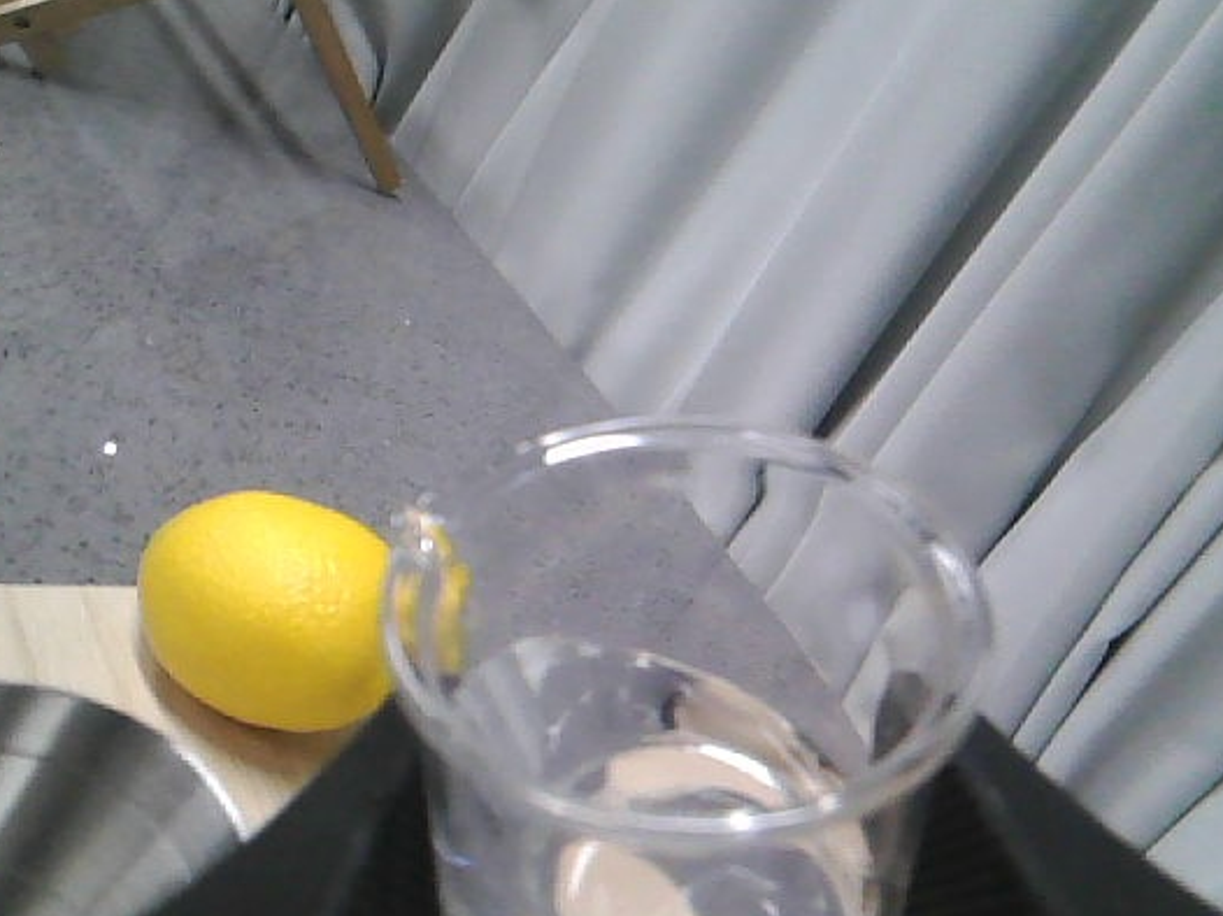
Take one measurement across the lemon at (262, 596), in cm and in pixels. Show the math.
Real span: about 6.8 cm
Opposite edges: (261, 491), (265, 726)
Span in pixels = sqrt((265 - 261)^2 + (726 - 491)^2) = 235 px
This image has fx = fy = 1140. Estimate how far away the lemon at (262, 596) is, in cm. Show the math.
Distance = focal length * real span / span in pixels = 1140 * 6.8 / 235 = 33.0 cm
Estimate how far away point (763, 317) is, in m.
0.684
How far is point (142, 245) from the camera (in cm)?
57.6
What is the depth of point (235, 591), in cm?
31.1
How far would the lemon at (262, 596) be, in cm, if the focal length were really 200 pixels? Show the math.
Distance = focal length * real span / span in pixels = 200 * 6.8 / 235 = 5.8 cm
